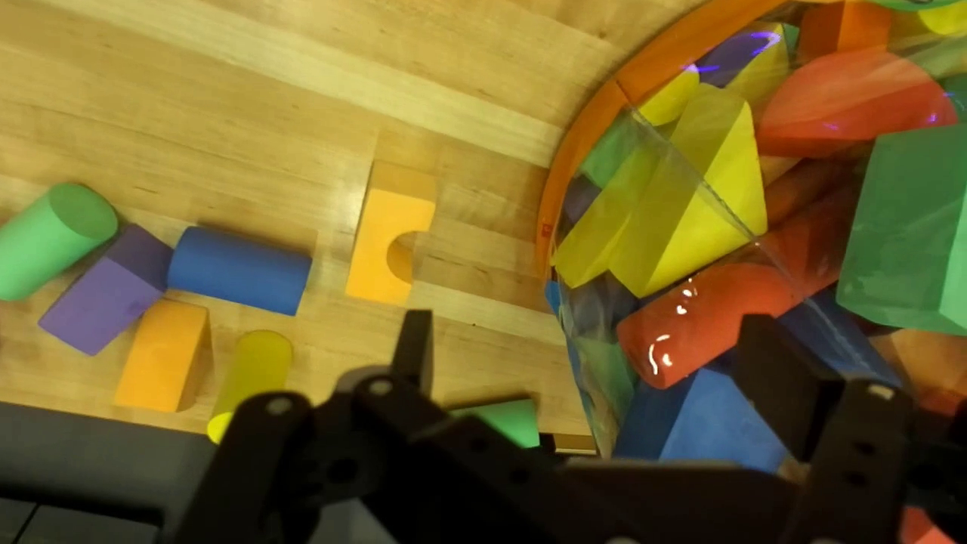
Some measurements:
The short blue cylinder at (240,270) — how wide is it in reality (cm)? Roughly 3.9 cm
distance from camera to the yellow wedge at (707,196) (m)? Roughly 0.241 m
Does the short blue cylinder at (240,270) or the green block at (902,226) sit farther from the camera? The short blue cylinder
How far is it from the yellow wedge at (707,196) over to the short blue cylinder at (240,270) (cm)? Roughly 25.3 cm
